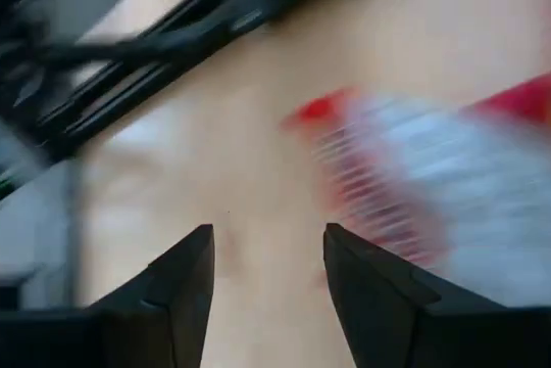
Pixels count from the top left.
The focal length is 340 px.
Question: How far should the hand move laterally to line up with the red packet @ [395, 174]? Report lengths in m. Digits only. Count right as positive.
Answer: +0.090

Question: how far forward must the claw go to be level with the red packet @ [395, 174]
Report lengths in m. Digits only.
Answer: 0.116

